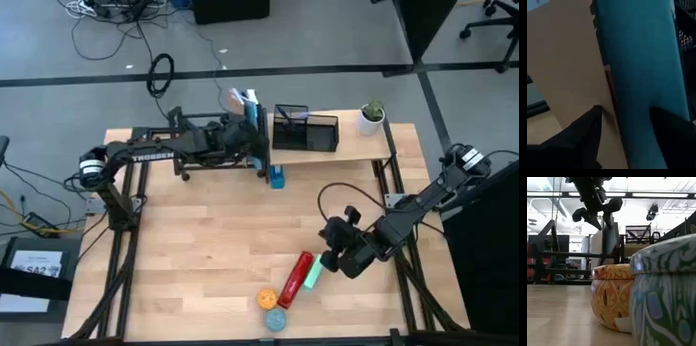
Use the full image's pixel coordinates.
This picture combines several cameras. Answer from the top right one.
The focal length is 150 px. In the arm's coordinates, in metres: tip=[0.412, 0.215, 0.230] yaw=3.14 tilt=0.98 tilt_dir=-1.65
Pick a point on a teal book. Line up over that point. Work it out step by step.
Teal book: at (642, 70)
Where the gripper would land: (626, 112)
Error right in the image ≈ 0.004 m
Error up in the image ≈ 0.013 m
Image right, in the arm's axes = (cos(yaw), sin(yaw)) = (cos(3.14), sin(3.14)) = (-1.000, 0.002)
Image up, in the arm's axes = (-sin(yaw), cos(yaw)) = (-0.002, -1.000)
Move = error right × image right + error up × image up = 0.004 × (-1.000, 0.002) + 0.013 × (-0.002, -1.000) = (-0.004, -0.013) m
Target = tip + move = (0.412, 0.215) + (-0.004, -0.013) = (0.408, 0.202) m
Distance to move = √((-0.004)² + (-0.013)²) = 0.014 m
Lined up already (within 0.02 m)? 0.014 < 0.02, so yes
